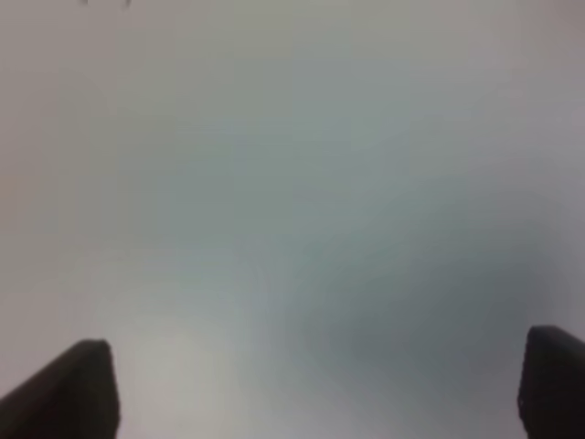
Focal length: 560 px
From this vantage point, how far off is the spot at [166, 134]? Answer: about 351 millimeters
Which one is more in the foreground, the spot at [21, 413] or the spot at [172, 203]? Answer: the spot at [21, 413]
What's the range from the camera to the spot at [513, 414]? Answer: about 328 millimeters
How far would I have to move to get from the spot at [513, 414] to the spot at [34, 300] in a straight line? Answer: about 288 millimeters
